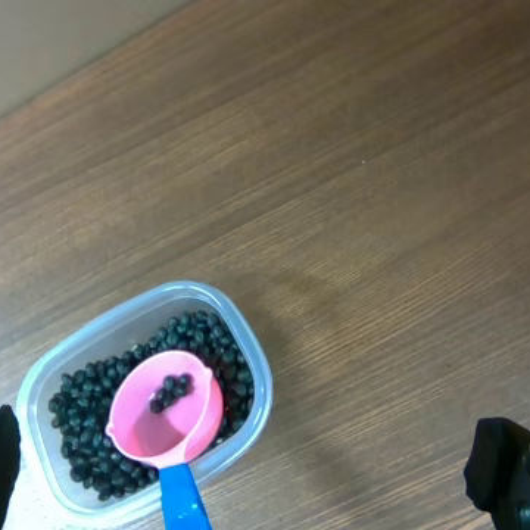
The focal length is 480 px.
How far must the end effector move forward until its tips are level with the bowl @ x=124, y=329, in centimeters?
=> 20.3cm
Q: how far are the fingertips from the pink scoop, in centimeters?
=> 24.8cm
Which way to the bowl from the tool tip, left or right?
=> left
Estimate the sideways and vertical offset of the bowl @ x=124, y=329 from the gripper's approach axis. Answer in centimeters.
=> left 8.7cm / down 10.3cm
